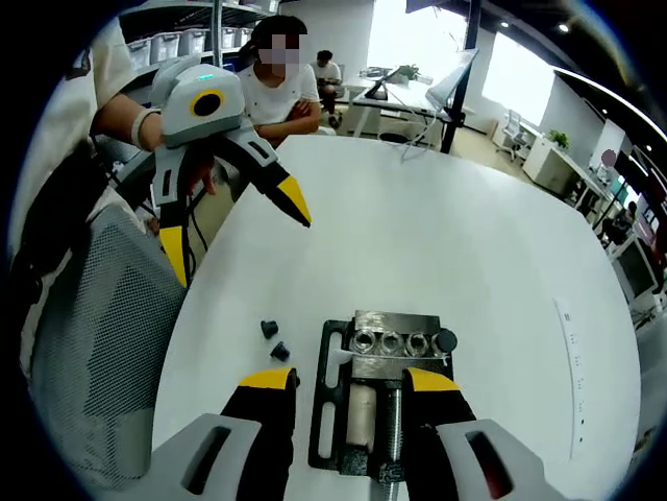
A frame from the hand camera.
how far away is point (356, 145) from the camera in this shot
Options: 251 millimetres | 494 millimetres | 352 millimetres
494 millimetres
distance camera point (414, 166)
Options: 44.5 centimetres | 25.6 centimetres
44.5 centimetres
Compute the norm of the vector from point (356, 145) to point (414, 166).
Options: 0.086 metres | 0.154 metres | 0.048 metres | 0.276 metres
0.154 metres
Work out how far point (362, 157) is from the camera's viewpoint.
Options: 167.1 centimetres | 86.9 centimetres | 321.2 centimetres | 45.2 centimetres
45.2 centimetres
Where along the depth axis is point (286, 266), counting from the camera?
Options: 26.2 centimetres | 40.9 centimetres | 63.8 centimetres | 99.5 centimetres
26.2 centimetres
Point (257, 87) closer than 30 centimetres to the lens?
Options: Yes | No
No
